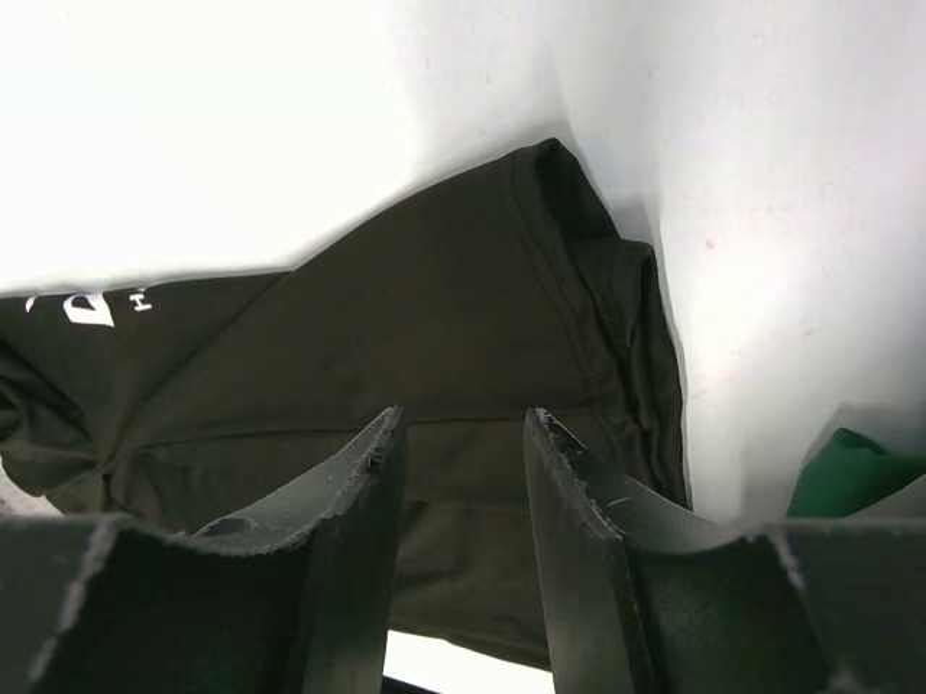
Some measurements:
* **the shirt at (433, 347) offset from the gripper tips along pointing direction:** 8.3 centimetres
